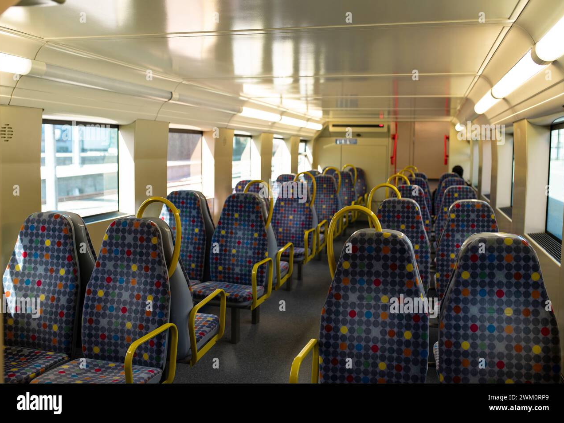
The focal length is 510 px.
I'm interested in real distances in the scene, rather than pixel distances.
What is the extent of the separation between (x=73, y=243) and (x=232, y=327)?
1947 mm

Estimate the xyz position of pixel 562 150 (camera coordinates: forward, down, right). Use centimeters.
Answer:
(516, -62, 285)

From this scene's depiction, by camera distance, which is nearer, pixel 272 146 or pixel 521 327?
pixel 521 327

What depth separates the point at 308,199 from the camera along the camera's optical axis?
23.1 feet

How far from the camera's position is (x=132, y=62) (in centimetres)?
453

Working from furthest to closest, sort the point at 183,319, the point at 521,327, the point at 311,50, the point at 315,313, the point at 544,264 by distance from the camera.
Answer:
1. the point at 315,313
2. the point at 544,264
3. the point at 311,50
4. the point at 183,319
5. the point at 521,327

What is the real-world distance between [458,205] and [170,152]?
4.56 meters

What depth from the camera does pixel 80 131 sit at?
548cm

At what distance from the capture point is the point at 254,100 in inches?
317

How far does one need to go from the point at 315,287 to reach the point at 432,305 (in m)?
2.21

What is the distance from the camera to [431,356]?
3723 mm

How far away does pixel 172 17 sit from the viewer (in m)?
3.02

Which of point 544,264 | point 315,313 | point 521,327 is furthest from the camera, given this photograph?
point 315,313

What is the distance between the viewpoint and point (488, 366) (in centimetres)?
229

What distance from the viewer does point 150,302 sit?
2919 millimetres

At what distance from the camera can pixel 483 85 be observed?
571cm

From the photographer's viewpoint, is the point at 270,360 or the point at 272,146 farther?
the point at 272,146

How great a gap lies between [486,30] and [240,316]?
3719 mm

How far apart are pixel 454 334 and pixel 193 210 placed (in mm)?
3204

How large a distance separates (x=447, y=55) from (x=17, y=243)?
3584 mm

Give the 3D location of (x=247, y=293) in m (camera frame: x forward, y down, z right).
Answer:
(4.51, 0.73, -0.30)

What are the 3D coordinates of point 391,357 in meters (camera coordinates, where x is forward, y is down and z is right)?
(2.42, 0.70, 0.52)

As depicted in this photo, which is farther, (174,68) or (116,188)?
(116,188)
